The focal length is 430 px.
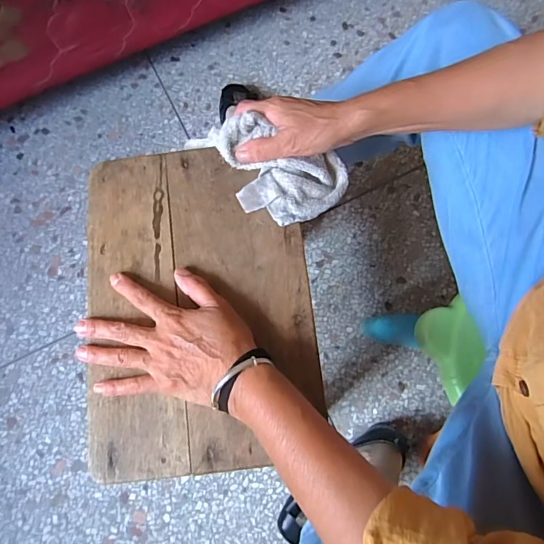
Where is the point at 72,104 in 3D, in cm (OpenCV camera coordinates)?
(-40.2, -33.7, 86.3)

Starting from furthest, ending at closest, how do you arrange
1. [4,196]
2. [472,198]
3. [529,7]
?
[529,7], [4,196], [472,198]

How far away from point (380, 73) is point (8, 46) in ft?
1.829

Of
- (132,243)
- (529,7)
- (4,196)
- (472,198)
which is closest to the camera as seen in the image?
(132,243)

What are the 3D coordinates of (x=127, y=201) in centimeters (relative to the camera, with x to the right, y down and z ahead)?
(-14.8, -7.2, 43.8)

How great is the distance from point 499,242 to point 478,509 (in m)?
0.255

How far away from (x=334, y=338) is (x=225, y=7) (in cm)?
63.2

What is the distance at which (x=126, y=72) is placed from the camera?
0.875 metres

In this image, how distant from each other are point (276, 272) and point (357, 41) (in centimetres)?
70.0

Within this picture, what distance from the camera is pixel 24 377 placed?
0.731 meters

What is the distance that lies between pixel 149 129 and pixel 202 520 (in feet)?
2.299

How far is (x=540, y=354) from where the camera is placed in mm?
307

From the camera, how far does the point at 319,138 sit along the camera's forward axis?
40.7 centimetres

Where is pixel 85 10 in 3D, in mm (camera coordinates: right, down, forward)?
(-285, -400, 657)

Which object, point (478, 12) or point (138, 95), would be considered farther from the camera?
point (138, 95)

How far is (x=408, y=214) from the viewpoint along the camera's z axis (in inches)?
31.24

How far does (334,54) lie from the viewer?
0.885m

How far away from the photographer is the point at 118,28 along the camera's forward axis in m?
0.712

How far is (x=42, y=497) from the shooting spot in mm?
686

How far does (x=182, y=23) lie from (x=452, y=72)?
567mm

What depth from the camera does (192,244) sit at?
1.383 ft

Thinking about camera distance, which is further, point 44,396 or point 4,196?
point 4,196
